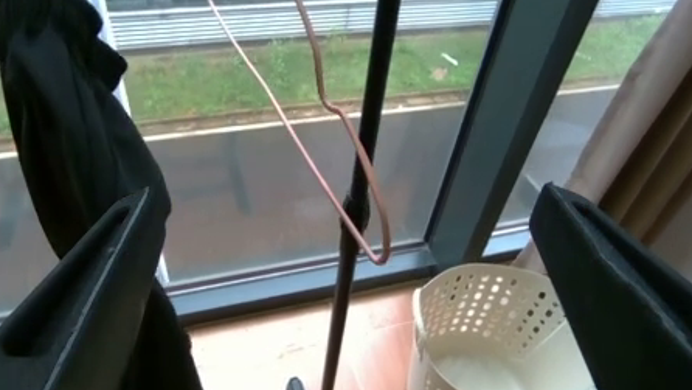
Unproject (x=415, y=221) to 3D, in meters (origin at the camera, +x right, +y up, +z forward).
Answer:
(0.226, -0.089, 1.703)

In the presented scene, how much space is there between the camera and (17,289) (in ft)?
4.18

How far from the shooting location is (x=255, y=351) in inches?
52.59

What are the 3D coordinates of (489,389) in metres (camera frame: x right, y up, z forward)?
(0.366, -0.498, 1.297)

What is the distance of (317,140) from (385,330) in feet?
1.84

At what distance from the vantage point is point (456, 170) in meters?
1.54

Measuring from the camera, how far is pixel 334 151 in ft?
4.73

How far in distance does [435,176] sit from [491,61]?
1.333ft

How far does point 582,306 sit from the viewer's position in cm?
19.2

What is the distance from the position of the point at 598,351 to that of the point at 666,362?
0.04m

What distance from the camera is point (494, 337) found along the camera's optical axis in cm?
131.9

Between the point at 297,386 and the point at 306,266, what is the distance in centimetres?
41.2

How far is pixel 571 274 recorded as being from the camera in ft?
0.66

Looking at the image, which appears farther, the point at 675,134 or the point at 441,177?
the point at 441,177

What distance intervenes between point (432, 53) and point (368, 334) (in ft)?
2.51

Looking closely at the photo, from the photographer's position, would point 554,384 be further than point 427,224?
No

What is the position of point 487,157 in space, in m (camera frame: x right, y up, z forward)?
(0.372, 0.097, 1.375)

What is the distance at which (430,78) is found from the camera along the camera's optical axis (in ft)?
4.51

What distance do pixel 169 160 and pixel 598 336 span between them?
1197 millimetres

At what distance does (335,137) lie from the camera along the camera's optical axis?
1.43m

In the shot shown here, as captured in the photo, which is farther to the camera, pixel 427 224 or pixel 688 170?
pixel 427 224
